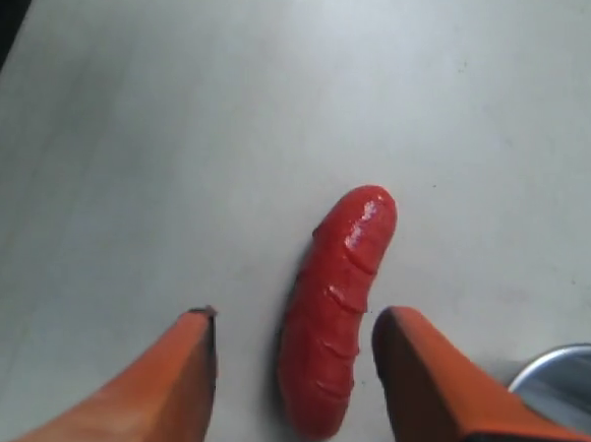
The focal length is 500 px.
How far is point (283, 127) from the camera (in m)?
0.211
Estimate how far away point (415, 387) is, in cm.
9.5
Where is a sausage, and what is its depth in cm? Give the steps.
Location: (319, 348)
Endpoints: (297, 431), (363, 186)
Size in the image = √((363 − 297)² + (431 − 186)²) = 254 px
Physical size ≈ 9.1 cm
Depth = focal length × physical size / size in the image = 500 × 9.1 / 254 = 17.9 cm
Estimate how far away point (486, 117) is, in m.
0.232
